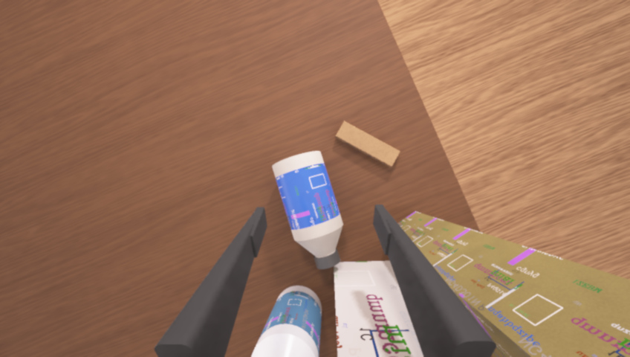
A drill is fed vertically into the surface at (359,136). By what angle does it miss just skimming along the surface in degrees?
approximately 90 degrees
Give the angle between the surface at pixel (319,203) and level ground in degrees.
approximately 24 degrees
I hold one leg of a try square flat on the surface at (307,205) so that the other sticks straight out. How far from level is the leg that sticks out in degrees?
approximately 89 degrees
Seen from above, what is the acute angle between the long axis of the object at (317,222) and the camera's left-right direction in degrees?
approximately 73 degrees
